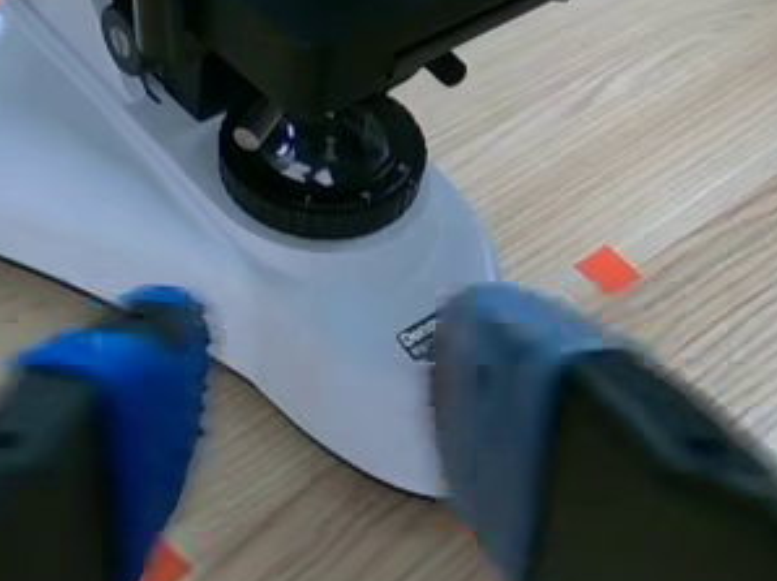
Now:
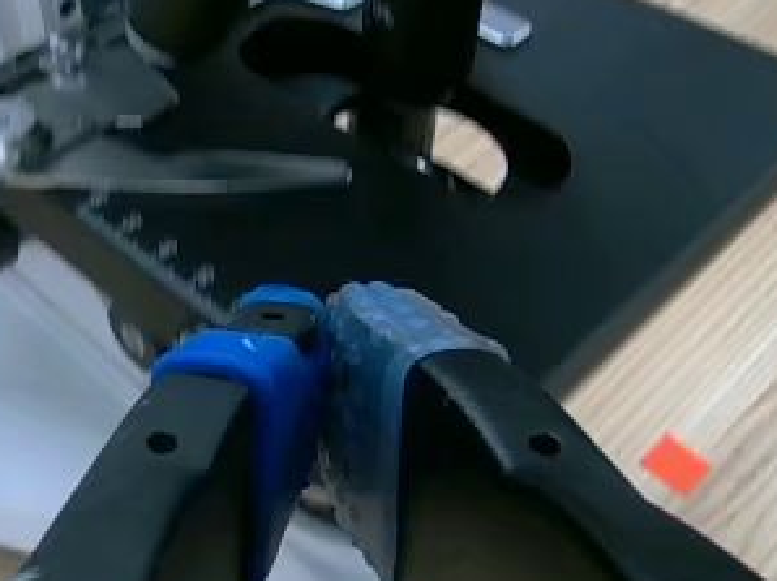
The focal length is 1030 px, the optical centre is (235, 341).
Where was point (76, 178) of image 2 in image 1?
out of view
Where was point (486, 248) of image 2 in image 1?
out of view
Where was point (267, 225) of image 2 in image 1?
out of view
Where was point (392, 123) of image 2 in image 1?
out of view
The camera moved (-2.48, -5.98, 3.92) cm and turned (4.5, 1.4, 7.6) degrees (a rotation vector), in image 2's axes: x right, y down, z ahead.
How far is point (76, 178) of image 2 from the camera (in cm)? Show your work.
In image 1: out of view, so can't triangulate
Depth by eye ≈ 19.6 cm
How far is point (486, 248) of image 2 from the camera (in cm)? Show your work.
In image 1: out of view, so can't triangulate
Depth by eye ≈ 18.1 cm
